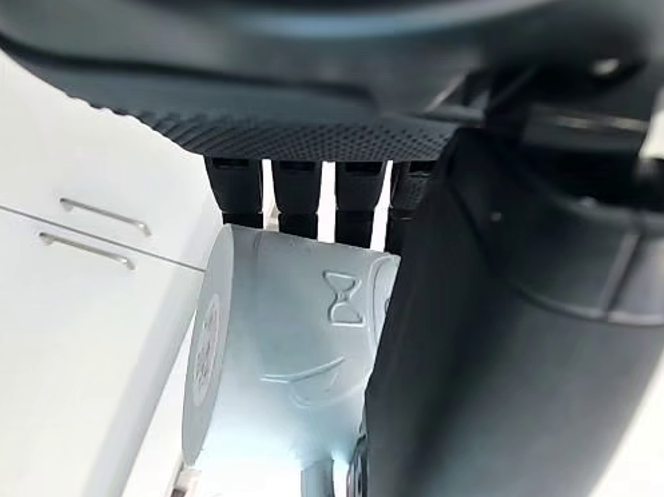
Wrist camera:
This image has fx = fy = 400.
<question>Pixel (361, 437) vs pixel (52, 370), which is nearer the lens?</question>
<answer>Pixel (361, 437).</answer>
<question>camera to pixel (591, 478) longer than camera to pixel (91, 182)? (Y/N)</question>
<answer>N.</answer>
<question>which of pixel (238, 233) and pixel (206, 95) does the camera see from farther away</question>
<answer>Pixel (238, 233).</answer>
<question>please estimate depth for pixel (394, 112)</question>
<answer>5.6 centimeters.</answer>
